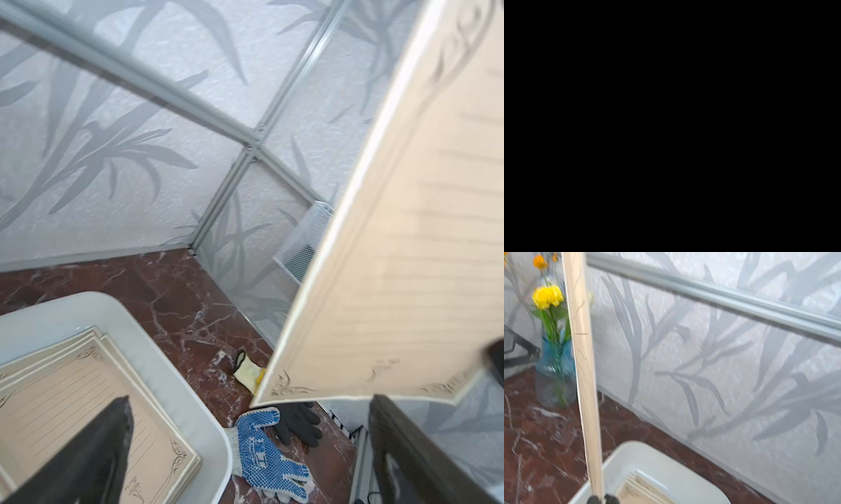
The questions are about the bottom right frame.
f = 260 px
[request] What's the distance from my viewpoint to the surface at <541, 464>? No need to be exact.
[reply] 572 millimeters
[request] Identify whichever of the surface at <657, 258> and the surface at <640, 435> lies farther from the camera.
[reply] The surface at <640, 435>
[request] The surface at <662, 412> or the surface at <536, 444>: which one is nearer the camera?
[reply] The surface at <536, 444>
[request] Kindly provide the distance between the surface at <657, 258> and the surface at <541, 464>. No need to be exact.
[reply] 537 millimeters
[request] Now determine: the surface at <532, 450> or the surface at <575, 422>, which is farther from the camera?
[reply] The surface at <575, 422>
